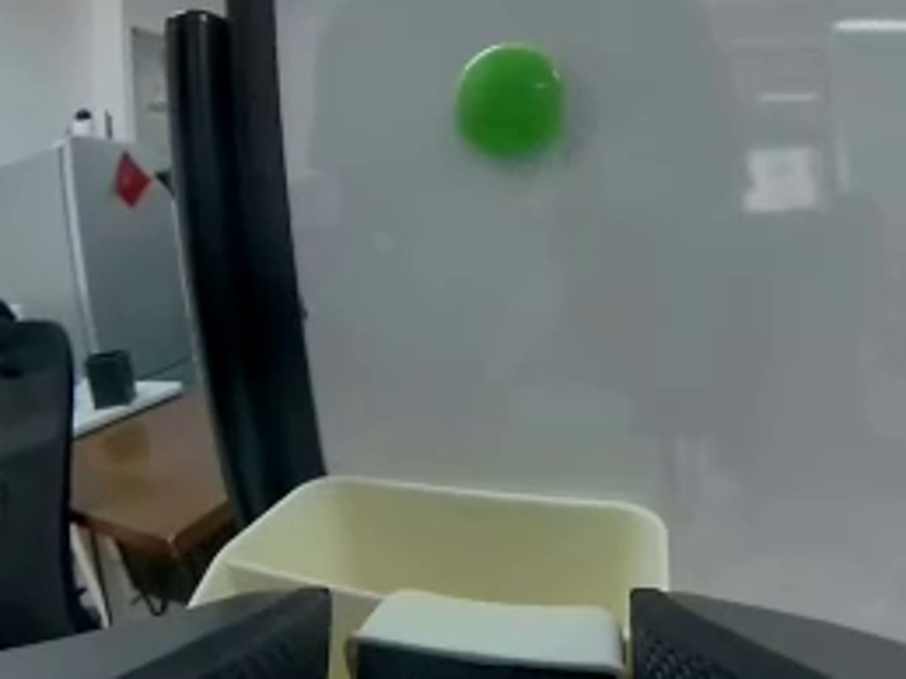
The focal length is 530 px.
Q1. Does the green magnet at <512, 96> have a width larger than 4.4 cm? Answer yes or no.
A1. No

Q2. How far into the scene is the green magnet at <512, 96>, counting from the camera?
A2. It's 5.8 in away.

